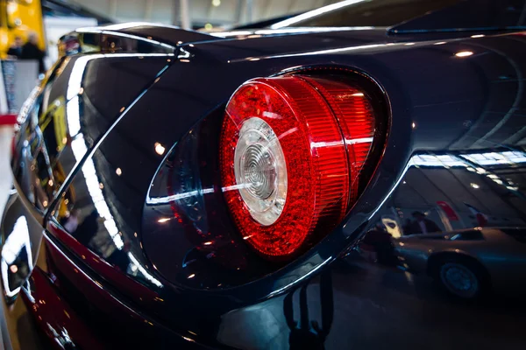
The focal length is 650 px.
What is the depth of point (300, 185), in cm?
59.7
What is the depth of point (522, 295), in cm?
55.1
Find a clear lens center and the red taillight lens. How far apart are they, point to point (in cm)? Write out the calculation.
Clear lens center: pixel (260, 171), depth ≈ 62.8 cm
Red taillight lens: pixel (292, 157), depth ≈ 59.8 cm
Gap in the image plane ≈ 3.1 cm
Depth gap = 62.8 - 59.8 = 3.0 cm
Distance = √(gap in the image plane² + depth gap²) = √(3.1² + 3.0²) = 4.3 cm
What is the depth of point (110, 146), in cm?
74.0
